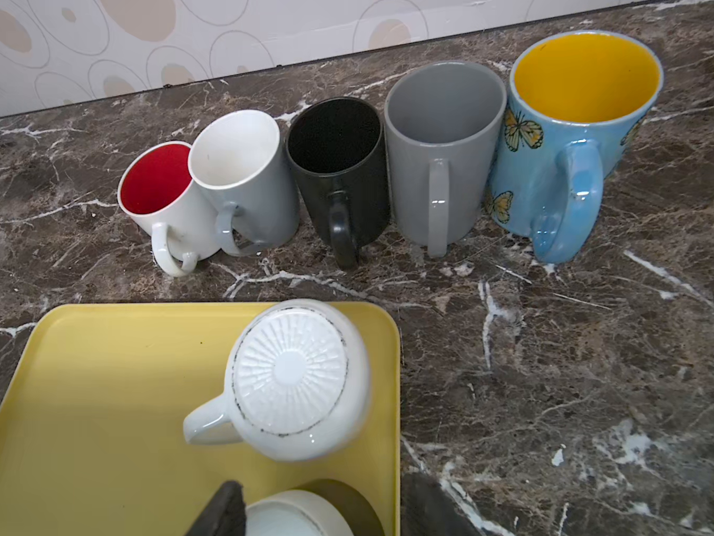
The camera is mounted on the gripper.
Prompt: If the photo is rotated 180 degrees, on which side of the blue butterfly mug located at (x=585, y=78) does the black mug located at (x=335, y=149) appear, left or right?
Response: right

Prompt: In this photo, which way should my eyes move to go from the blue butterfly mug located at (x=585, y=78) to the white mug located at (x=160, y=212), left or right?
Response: left

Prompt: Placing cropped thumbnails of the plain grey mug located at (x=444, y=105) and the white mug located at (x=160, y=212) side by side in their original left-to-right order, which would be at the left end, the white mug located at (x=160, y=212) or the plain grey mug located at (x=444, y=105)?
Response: the white mug

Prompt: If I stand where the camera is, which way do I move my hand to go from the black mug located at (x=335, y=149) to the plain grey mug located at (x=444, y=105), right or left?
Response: right

